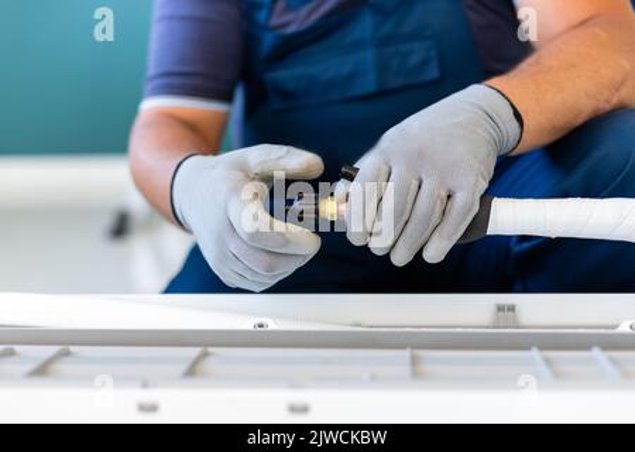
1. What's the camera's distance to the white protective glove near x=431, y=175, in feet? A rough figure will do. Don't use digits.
four feet
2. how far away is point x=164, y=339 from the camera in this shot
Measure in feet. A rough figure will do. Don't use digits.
four feet
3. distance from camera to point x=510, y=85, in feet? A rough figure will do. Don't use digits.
four feet
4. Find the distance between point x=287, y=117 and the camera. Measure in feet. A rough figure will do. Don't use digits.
four feet
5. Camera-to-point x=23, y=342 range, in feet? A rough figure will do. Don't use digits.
four feet
